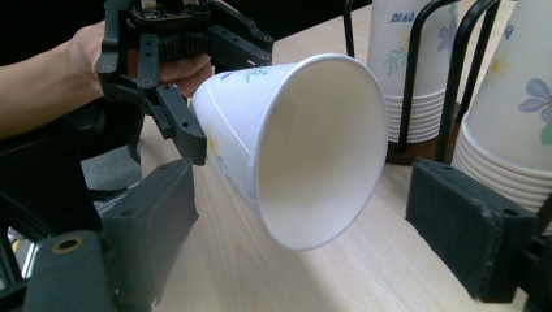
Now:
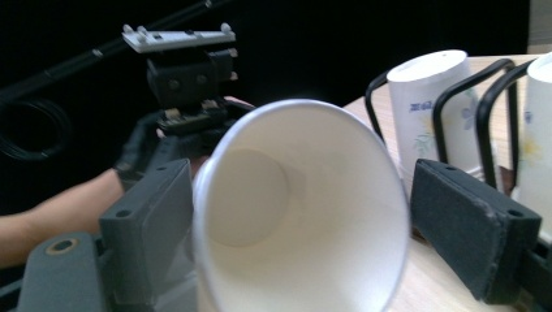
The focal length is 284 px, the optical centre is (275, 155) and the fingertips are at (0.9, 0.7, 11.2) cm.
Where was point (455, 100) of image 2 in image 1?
[436, 15]
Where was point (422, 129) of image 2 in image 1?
[397, 44]
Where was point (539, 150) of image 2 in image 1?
[508, 67]
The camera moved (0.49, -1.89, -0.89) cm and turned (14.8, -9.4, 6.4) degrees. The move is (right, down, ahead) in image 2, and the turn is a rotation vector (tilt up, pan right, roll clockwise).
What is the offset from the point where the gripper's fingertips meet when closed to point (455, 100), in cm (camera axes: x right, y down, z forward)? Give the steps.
In image 1: (436, 15)
Lens distortion: small
Corrected for the turn = (436, 15) rotated by (-14.8, 9.4, -6.4) degrees = (470, 69)
Shift in y = 69 − 100 = -31 px
Pixels from centre = 69 − 155 = -86 px
Depth = (focal length × move down − pixels from centre × move ahead) / shift = (284 × (-1.89) − (-86) × (-0.89)) / (-31) = (-536.76 − 76.54) / (-31) = -613.3 / (-31) = 19.8 cm
Right of the camera = (x − centre x) × depth / focal length = (455 − 275) × 19.8 / 284 = 12.5 cm
Down from the camera = (y − centre y) × depth / focal length = (100 − 155) × 19.8 / 284 = -3.8 cm
Offset = (right, down, depth) − fingertips = (12.5, -3.8, 19.8) − (0.9, 0.7, 11.2) = (11.6, -4.5, 8.6) cm
Would closing now pinch that exact spot? no
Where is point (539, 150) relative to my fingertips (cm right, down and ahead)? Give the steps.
In image 1: (508, 67)
Lens distortion: small
Corrected for the turn = (508, 67) rotated by (-14.8, 9.4, -6.4) degrees = (571, 105)
Shift in y = 105 − 150 = -45 px
Pixels from centre = 105 − 155 = -50 px
Depth = (focal length × move down − pixels from centre × move ahead) / shift = (284 × (-1.89) − (-50) × (-0.89)) / (-45) = (-536.76 − 44.5) / (-45) = -581.26 / (-45) = 12.9 cm
Right of the camera = (x − centre x) × depth / focal length = (539 − 275) × 12.9 / 284 = 12.0 cm
Down from the camera = (y − centre y) × depth / focal length = (150 − 155) × 12.9 / 284 = -0.2 cm
Offset = (right, down, depth) − fingertips = (12.0, -0.2, 12.9) − (0.9, 0.7, 11.2) = (11.1, -0.9, 1.7) cm
Would closing now pinch that exact spot? no
